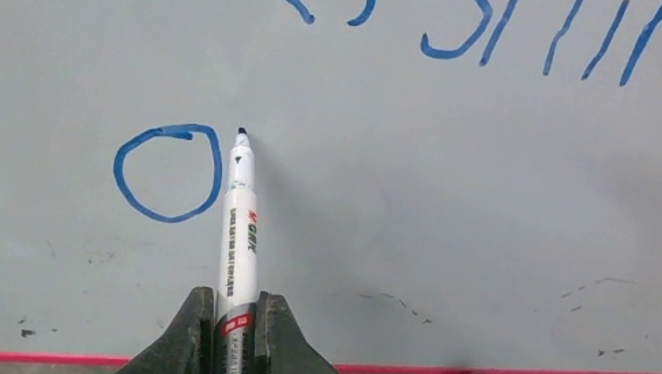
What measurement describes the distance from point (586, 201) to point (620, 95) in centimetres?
4.9

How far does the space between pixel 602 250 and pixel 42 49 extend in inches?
9.45

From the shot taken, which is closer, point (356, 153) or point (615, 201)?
point (356, 153)

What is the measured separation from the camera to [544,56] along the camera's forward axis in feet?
0.686

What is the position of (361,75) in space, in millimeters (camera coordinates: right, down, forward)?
(9, -36, 200)

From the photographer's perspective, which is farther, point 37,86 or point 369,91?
point 369,91

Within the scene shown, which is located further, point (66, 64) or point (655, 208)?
point (655, 208)

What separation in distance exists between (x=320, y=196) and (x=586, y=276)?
13.9 centimetres

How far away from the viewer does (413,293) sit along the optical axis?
0.882 feet

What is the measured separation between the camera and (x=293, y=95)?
19.9cm

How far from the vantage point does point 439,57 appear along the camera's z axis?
0.662ft

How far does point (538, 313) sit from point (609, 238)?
5.0cm

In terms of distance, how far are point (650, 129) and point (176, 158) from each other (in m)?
0.176

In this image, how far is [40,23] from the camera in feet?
0.555

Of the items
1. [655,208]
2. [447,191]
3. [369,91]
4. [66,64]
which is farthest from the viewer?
[655,208]

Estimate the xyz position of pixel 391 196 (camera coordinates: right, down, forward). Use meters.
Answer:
(0.023, 0.004, 0.233)

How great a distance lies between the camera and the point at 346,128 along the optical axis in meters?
0.211

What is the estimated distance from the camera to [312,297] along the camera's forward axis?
10.16 inches

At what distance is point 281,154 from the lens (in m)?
0.212

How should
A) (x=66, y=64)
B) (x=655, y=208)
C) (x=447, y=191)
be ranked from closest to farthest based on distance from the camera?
(x=66, y=64) → (x=447, y=191) → (x=655, y=208)

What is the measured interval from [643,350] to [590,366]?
0.028 meters

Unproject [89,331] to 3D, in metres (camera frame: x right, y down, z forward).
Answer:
(-0.105, 0.063, 0.243)

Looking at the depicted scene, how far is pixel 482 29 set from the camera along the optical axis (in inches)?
7.83
